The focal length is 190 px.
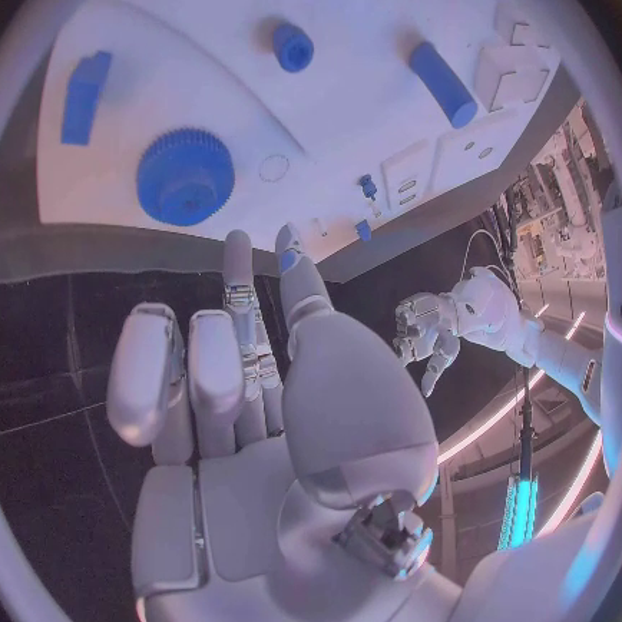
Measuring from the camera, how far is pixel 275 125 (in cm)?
9.5

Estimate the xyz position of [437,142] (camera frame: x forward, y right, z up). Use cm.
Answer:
(14.5, 12.9, 13.6)

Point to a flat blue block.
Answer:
(85, 96)

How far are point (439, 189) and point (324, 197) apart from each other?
0.20m

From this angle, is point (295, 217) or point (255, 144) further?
point (295, 217)

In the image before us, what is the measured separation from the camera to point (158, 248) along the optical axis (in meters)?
0.14

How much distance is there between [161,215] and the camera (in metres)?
0.09

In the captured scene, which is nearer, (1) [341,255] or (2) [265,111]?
(2) [265,111]

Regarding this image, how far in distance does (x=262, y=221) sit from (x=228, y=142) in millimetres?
94

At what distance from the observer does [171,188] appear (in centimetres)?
8.0

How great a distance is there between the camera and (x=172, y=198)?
85mm

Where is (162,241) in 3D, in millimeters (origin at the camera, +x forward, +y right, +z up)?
(137, -131, 51)

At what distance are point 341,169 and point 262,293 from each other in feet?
2.18

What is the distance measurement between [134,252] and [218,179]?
0.11m

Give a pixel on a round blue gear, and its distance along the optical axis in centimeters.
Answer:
(184, 176), 8.0 centimeters

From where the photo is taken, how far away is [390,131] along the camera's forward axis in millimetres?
125

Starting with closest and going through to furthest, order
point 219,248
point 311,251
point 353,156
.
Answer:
point 353,156, point 219,248, point 311,251

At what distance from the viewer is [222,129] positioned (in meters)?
0.08

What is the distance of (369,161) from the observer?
156 mm
